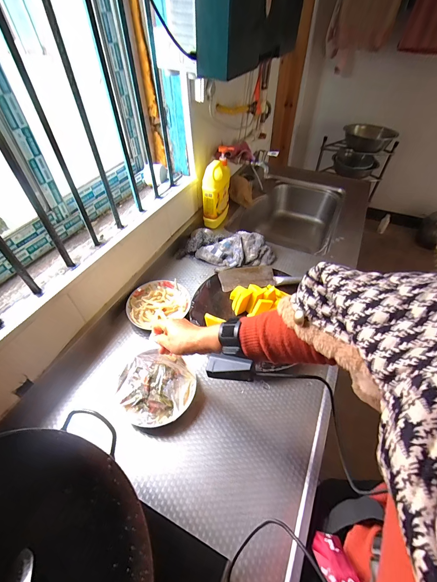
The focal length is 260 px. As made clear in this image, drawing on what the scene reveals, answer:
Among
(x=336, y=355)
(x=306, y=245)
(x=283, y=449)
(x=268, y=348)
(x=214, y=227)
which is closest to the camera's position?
(x=336, y=355)

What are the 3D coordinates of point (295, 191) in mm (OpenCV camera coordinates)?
(374, -483, 1273)

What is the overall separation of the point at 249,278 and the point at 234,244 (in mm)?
155

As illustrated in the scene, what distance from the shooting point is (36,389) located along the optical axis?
0.537 m

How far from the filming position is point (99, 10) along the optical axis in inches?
25.12

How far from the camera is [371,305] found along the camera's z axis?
227 millimetres

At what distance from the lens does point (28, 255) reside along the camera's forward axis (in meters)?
0.634

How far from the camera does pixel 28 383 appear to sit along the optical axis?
52.9cm

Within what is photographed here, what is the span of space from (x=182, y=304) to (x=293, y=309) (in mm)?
441

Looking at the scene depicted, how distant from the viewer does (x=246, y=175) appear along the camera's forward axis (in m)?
1.140

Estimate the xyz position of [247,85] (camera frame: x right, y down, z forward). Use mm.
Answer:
(107, -769, 983)

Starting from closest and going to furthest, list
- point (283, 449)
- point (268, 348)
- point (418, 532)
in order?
1. point (418, 532)
2. point (268, 348)
3. point (283, 449)

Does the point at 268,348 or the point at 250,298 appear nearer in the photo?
the point at 268,348

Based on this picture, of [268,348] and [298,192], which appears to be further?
[298,192]

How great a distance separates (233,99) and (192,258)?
689mm

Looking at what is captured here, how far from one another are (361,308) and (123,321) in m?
0.626

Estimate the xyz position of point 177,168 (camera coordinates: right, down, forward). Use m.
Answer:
(-0.140, -0.422, 0.904)

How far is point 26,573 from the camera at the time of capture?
315 millimetres

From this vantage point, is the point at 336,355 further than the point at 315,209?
No

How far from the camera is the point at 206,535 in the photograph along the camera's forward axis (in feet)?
1.391

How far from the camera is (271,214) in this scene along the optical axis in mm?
1271

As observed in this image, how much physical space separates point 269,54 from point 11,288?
876mm

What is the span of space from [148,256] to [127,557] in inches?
25.34
